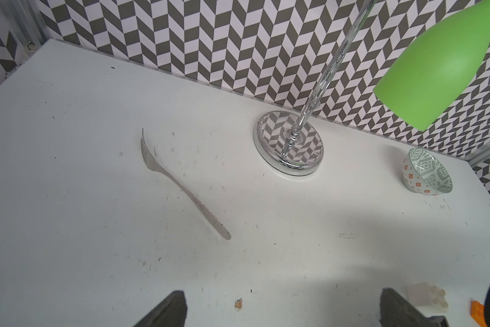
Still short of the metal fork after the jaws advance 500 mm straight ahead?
No.
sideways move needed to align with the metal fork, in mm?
About 165 mm left, I think.
